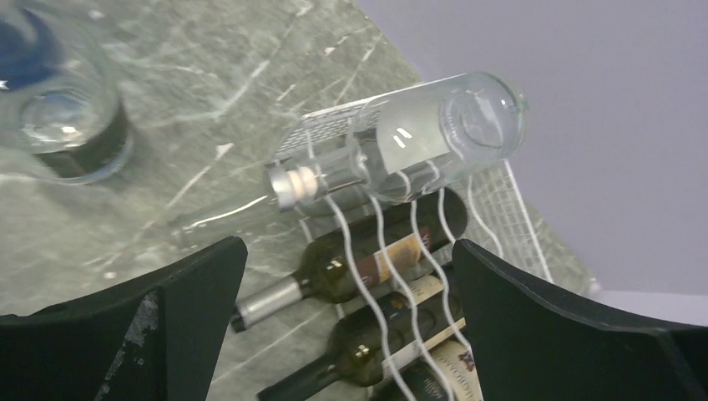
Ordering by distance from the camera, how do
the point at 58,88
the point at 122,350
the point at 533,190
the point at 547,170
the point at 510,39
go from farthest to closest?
the point at 533,190
the point at 547,170
the point at 510,39
the point at 58,88
the point at 122,350

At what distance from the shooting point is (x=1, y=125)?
0.214m

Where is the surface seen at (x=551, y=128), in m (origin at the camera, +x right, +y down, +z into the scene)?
(0.259, -0.096, 0.489)

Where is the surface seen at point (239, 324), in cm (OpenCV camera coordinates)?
(-10.9, 11.3, 32.5)

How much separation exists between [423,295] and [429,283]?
0.055 ft

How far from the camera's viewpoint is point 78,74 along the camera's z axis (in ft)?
0.730

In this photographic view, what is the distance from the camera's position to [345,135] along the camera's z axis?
36.2cm

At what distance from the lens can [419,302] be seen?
39.2cm

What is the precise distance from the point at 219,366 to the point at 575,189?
1.738 feet

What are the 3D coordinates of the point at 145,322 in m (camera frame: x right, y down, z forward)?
(-0.049, 0.028, 0.082)

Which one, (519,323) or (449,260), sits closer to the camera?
(519,323)

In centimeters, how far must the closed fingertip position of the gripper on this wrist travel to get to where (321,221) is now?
27.2

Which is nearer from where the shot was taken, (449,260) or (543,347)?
(543,347)

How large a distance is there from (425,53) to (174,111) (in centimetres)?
33.8

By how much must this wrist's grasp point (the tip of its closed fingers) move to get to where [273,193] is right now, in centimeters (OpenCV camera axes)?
(-5.6, -2.3, 10.6)

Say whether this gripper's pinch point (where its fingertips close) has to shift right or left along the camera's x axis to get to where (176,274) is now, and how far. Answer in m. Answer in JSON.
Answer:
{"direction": "left", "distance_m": 0.045}

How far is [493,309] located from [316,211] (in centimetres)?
31.2

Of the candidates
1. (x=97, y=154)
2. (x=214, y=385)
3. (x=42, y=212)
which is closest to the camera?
(x=97, y=154)

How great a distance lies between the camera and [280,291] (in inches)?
13.72

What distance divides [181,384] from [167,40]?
0.397 metres

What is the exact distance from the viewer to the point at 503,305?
9.6 cm

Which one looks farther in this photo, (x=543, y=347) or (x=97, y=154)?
(x=97, y=154)

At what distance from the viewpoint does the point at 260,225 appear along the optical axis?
0.402 metres

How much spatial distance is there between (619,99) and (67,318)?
511 mm

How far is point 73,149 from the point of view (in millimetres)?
244

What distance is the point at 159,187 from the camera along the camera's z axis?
362 mm

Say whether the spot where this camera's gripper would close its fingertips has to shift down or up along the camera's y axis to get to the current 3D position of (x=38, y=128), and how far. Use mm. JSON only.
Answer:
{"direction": "up", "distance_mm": 63}
